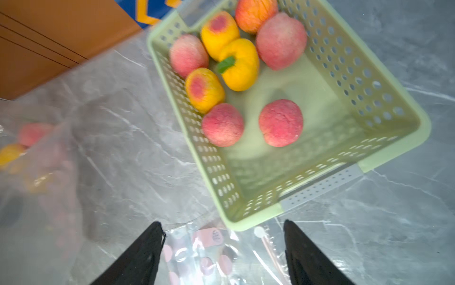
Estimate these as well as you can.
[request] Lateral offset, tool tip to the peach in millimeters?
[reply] right: 70 millimeters
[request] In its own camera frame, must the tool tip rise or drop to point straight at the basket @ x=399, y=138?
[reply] up
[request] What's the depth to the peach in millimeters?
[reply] approximately 196 millimeters
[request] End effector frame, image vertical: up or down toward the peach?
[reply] up
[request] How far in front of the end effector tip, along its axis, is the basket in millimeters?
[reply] approximately 66 millimeters
